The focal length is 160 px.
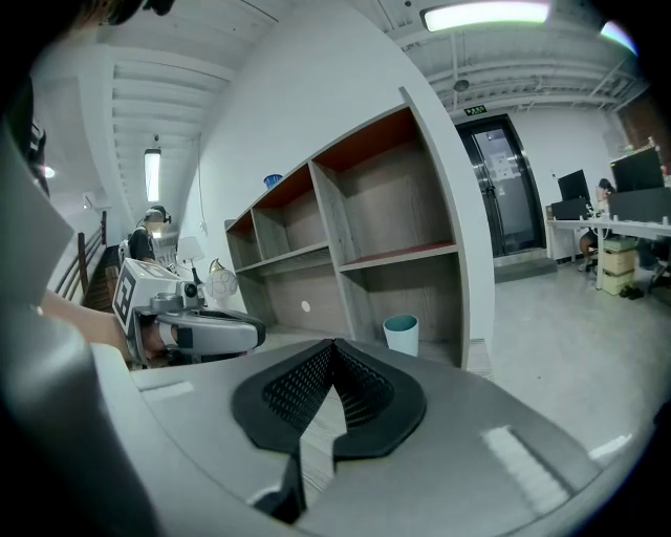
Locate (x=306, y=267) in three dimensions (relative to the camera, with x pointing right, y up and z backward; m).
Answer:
(-0.115, -0.013, -0.604)

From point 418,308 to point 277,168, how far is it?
74.5cm

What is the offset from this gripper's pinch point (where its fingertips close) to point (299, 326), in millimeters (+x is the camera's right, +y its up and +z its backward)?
(-171, -245, -612)

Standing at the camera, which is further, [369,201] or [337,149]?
[369,201]

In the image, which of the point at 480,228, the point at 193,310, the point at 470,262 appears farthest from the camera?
the point at 470,262

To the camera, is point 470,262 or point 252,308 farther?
point 252,308

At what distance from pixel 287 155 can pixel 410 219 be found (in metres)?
0.530

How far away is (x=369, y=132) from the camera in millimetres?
276

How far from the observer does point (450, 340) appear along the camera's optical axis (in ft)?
1.189

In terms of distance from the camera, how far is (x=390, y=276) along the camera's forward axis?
43.1cm

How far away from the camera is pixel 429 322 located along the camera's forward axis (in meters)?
0.391

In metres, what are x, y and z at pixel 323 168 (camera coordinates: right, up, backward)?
(-0.034, 0.252, -0.377)

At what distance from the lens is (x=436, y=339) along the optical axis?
0.386 meters

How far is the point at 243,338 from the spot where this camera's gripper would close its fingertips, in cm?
7.5

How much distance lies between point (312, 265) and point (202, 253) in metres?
1.034

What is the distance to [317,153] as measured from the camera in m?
0.327

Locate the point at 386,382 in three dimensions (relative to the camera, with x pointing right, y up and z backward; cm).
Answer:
(2.1, -4.9, -5.6)

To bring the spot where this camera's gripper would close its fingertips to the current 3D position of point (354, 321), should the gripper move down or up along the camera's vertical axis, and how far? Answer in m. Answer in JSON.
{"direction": "down", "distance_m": 0.092}

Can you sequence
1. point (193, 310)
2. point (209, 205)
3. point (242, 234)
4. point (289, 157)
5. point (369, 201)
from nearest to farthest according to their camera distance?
point (193, 310)
point (369, 201)
point (289, 157)
point (242, 234)
point (209, 205)

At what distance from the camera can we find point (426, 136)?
0.676 ft

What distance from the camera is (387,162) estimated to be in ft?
1.194

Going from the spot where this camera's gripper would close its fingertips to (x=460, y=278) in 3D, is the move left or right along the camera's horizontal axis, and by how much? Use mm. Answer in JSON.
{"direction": "right", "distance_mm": 223}

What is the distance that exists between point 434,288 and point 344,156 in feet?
1.348

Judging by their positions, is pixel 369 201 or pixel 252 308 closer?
pixel 369 201

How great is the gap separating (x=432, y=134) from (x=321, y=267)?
518mm

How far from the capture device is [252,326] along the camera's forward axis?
0.405ft

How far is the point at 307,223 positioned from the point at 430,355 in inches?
22.04
